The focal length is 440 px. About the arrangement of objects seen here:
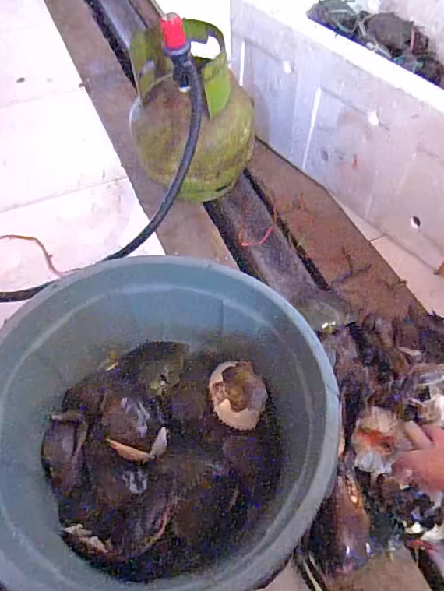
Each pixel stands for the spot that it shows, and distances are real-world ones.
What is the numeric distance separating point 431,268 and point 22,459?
30.41 inches

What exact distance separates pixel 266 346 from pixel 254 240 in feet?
1.013

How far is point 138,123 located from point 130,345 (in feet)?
1.399

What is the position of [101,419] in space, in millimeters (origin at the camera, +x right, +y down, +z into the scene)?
(-181, 186, 669)

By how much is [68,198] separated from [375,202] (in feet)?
2.112

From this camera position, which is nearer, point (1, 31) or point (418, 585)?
point (418, 585)

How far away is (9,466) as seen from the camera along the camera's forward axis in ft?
1.801

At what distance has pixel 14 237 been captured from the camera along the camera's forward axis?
915mm

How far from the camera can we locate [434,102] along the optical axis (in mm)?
674

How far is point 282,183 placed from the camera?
101.3cm

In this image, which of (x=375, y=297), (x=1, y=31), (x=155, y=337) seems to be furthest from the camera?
(x=1, y=31)

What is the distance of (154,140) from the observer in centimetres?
85.1

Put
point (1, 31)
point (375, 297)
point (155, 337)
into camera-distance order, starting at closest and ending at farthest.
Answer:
point (155, 337) → point (375, 297) → point (1, 31)

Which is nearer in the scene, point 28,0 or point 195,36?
point 195,36

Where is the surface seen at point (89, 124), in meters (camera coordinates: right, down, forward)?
(-0.328, -0.422, 1.107)

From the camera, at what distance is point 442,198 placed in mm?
762

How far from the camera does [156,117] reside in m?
0.839

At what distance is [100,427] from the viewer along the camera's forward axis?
0.666 metres

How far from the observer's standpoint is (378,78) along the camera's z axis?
0.720 m

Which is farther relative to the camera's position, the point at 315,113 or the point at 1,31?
the point at 1,31

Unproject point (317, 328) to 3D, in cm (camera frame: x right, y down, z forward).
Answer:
(16.7, 5.7, 77.5)

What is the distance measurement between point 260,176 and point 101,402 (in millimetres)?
635

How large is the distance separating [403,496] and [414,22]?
39.58 inches
